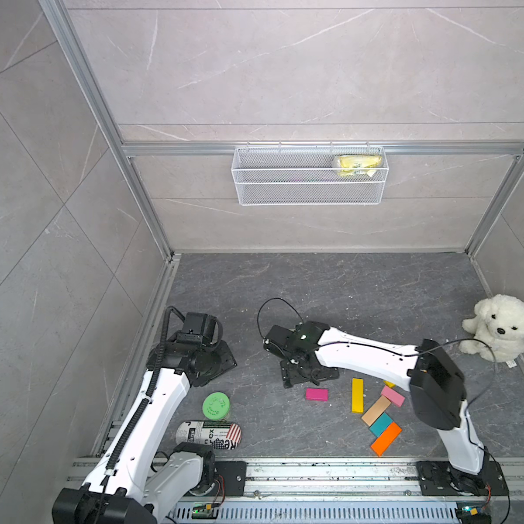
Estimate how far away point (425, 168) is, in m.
1.00
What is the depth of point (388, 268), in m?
1.19
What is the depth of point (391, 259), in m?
1.21
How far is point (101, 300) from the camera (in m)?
0.88
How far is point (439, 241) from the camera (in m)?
1.24
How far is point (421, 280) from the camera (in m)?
1.15
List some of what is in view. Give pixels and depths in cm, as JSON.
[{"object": "yellow block", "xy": [357, 389], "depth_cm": 87.8}, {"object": "magenta block", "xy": [316, 394], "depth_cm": 87.4}, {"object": "printed can lying", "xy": [226, 436], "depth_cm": 78.2}, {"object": "pink block", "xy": [389, 393], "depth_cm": 87.5}, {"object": "teal block", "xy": [383, 423], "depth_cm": 82.3}, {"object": "white wire basket", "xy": [333, 177], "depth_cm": 90.8}]
